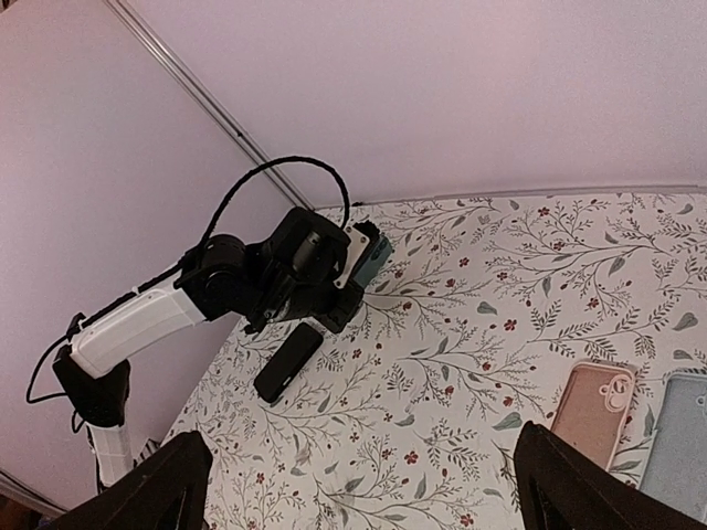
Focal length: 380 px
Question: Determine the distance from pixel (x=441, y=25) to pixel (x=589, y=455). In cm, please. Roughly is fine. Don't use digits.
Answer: Fifty-three centimetres.

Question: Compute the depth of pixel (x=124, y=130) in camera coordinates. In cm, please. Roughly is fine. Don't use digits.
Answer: Sixty-nine centimetres.

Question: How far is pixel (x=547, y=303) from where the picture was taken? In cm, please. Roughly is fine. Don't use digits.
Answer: Forty-two centimetres.

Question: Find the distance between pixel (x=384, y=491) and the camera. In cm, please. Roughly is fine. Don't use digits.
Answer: Thirty-eight centimetres.

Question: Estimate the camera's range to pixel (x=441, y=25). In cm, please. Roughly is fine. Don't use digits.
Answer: Forty-two centimetres.

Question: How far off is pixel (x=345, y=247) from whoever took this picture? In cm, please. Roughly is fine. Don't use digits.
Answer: Thirty-nine centimetres.

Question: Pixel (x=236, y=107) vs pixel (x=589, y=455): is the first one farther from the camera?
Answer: Yes.

